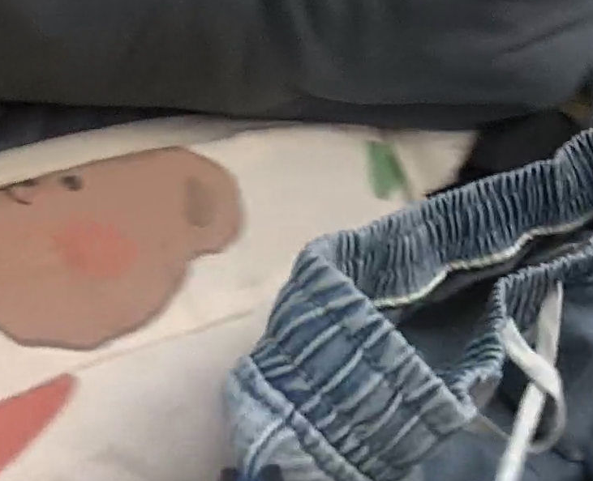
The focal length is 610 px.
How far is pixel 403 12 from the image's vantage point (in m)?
0.366

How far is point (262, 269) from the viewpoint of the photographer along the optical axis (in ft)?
1.155

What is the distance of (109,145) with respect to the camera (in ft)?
1.086

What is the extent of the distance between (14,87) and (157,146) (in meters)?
0.098

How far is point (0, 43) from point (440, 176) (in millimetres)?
360

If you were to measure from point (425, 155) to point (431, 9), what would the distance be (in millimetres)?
153

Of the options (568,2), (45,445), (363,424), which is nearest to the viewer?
(363,424)

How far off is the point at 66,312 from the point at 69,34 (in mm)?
134

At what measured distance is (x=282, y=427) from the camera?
0.488 ft

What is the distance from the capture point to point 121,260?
11.73 inches

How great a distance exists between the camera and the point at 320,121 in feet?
1.441

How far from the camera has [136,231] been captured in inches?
12.31

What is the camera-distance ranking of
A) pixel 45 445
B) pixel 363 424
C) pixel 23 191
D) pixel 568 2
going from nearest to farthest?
pixel 363 424 → pixel 45 445 → pixel 23 191 → pixel 568 2

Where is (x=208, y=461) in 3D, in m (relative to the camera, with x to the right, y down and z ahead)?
(-0.041, 0.103, 0.267)

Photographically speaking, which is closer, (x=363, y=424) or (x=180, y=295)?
(x=363, y=424)

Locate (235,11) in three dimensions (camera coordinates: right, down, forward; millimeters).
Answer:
(-30, -124, 306)

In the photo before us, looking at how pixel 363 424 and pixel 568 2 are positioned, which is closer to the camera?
pixel 363 424

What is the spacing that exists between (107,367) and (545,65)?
40.1 centimetres

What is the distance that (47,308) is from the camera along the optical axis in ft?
0.854

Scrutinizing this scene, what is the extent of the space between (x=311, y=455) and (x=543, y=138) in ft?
1.417

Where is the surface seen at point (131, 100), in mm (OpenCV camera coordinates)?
(-91, -82, 328)

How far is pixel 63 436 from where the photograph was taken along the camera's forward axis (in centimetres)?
23.3

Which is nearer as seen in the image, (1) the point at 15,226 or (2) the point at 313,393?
(2) the point at 313,393
